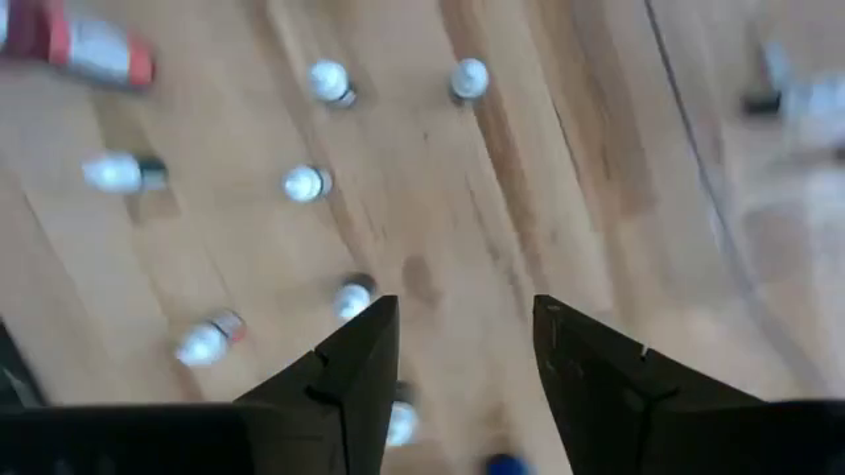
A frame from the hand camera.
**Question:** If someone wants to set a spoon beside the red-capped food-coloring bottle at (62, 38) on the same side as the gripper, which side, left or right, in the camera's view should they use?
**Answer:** right

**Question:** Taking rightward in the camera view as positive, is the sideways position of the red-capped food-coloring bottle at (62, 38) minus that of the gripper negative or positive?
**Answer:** negative

